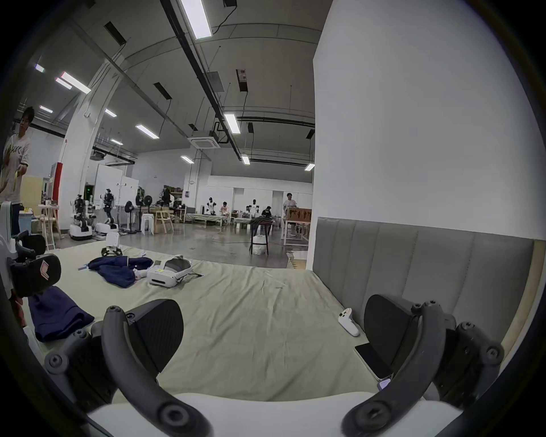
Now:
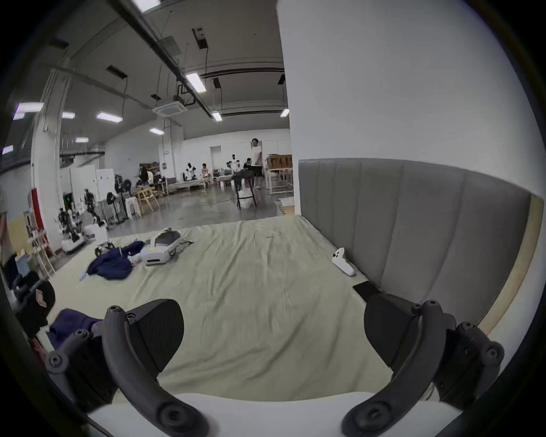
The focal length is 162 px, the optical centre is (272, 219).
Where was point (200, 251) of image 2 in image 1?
[207, 286]
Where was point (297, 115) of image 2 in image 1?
[322, 173]
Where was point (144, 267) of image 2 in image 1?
[148, 284]
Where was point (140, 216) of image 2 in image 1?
[153, 234]
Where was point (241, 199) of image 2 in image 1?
[254, 244]
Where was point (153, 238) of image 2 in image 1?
[164, 261]
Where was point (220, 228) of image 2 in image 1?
[231, 269]
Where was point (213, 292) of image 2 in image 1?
[213, 329]
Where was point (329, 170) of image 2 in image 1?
[346, 231]
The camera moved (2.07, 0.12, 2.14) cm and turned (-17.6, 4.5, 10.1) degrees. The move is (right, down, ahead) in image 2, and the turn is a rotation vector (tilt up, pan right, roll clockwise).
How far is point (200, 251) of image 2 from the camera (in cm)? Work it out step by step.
In image 1: (207, 286)
Lens distortion: too large to triangulate
Depth ≈ 72.7 cm
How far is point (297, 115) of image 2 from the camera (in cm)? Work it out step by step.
In image 1: (322, 173)
Lens distortion: too large to triangulate
Depth ≈ 111.7 cm
